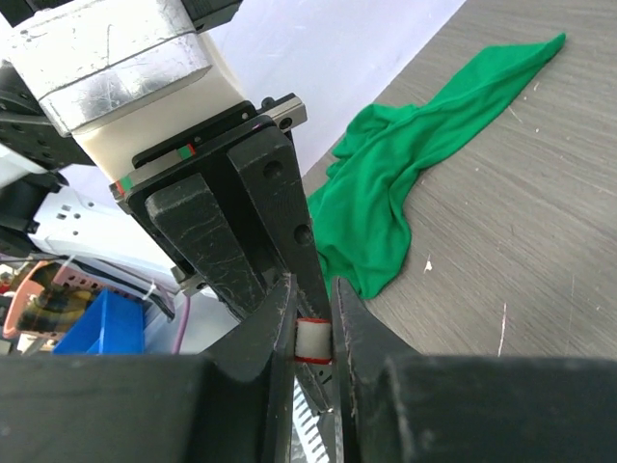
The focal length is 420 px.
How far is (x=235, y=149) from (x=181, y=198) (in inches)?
1.02

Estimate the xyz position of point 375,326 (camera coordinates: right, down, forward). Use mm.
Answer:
(15, 22, 95)

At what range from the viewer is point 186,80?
10.9 cm

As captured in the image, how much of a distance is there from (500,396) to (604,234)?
0.397 meters

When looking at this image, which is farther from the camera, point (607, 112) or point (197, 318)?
point (197, 318)

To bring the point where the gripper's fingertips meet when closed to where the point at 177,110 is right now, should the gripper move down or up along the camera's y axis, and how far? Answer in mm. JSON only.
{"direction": "up", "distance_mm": 62}

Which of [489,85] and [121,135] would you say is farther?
[489,85]

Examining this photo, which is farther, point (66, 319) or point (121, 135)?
point (66, 319)

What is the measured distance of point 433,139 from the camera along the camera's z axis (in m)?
0.521

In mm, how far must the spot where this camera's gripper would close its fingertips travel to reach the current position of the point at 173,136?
74

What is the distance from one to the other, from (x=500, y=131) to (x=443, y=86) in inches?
5.64

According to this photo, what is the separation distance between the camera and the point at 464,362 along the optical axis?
3.3cm

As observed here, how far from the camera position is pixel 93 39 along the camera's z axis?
3.85 inches

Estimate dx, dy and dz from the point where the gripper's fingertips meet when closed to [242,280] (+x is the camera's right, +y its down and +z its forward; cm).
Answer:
(-2.8, 0.0, 1.8)

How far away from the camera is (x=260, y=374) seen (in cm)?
6.3

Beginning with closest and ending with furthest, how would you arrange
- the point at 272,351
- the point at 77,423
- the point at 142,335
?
1. the point at 77,423
2. the point at 272,351
3. the point at 142,335

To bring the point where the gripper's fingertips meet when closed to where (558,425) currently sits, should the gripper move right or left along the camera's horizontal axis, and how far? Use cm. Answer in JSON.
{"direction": "right", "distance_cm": 1.7}

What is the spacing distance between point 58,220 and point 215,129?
1.122 feet

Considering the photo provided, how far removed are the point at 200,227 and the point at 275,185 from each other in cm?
3.1

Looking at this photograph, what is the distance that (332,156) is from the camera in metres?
0.686

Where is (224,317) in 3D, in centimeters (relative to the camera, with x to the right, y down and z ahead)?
(-13.3, 13.7, 66.2)

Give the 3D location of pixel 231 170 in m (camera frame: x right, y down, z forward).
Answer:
(-0.028, -0.022, 0.154)

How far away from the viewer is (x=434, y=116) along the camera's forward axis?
0.513 metres

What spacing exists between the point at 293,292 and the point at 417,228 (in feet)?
1.278

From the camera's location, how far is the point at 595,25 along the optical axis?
460 mm

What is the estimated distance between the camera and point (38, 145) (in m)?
0.243

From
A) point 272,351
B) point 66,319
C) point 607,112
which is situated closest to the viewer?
point 272,351
